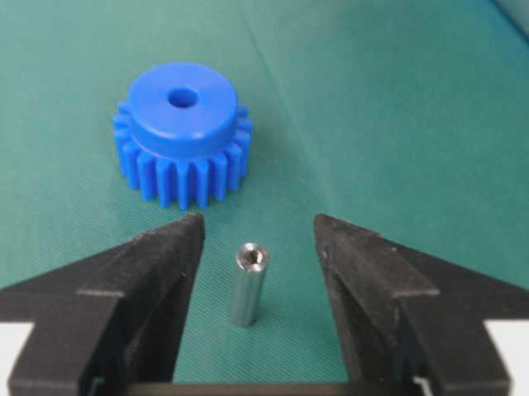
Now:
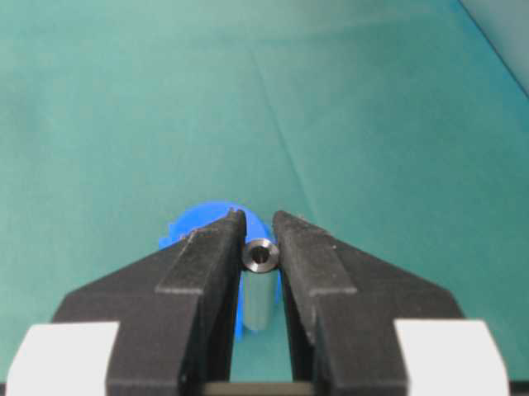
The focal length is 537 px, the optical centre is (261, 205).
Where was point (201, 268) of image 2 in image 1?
on the gripper
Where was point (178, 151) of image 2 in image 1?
[142, 42]
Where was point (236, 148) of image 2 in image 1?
[203, 42]
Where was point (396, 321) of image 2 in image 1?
on the gripper
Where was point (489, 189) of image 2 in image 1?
[463, 83]
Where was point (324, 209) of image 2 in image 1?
[295, 96]
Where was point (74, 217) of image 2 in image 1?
[28, 98]
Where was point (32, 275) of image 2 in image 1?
out of view
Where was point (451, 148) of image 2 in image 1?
[424, 47]
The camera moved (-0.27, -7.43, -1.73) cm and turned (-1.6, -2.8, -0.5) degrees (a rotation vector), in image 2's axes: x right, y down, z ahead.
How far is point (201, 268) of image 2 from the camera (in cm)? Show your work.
Same point in image 1: it moves with the camera, so can't triangulate
Depth ≈ 9.7 cm
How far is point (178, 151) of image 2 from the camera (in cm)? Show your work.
Same point in image 1: (142, 42)
Lens distortion: small
Corrected for the turn = (142, 42) rotated by (1.6, 2.8, 0.5) degrees = (170, 26)
Disparity in y = 26 − 151 = -125 px
Pixels from centre = 26 − 205 = -179 px
Depth = (focal length × move down − pixels from centre × move ahead) / disparity = (537 × (-7.43) − (-179) × (-1.73)) / (-125) = (-3989.91 − 309.67) / (-125) = -4299.58 / (-125) = 34.4 cm
